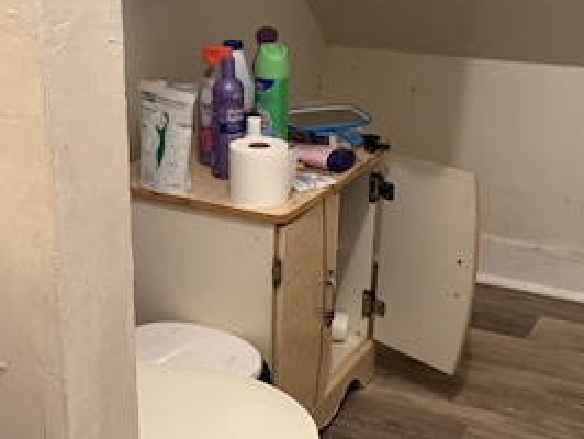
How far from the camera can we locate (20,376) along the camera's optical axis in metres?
1.02

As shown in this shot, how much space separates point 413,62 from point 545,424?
1.18 meters

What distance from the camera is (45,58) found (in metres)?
0.89

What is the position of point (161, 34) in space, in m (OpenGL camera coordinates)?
(-0.30, 0.42, -2.21)

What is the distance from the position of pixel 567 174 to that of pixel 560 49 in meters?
0.37

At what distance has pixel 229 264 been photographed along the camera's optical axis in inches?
75.1

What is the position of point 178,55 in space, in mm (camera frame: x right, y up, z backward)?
(-265, 380, -2293)

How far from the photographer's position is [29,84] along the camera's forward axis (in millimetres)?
897

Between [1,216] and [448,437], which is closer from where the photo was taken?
[1,216]

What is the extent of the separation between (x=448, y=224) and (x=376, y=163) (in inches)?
8.5

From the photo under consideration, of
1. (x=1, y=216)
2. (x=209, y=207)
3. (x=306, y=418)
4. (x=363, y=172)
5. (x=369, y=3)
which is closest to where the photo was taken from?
(x=1, y=216)

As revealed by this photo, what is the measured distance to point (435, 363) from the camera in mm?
2398

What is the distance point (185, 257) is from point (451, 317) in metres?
0.72

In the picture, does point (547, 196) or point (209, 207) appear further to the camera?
point (547, 196)

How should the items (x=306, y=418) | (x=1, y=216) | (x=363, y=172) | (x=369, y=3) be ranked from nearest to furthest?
(x=1, y=216), (x=306, y=418), (x=363, y=172), (x=369, y=3)

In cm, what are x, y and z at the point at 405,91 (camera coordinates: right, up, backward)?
(34, 39, -306)

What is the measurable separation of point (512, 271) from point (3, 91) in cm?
238

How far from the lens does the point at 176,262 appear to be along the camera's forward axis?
1.97 meters

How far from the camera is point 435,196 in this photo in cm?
230

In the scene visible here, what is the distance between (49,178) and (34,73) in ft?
0.34

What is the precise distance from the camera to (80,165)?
0.97 m

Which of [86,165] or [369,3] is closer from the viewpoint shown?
[86,165]

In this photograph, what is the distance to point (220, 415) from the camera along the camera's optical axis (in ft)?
4.99
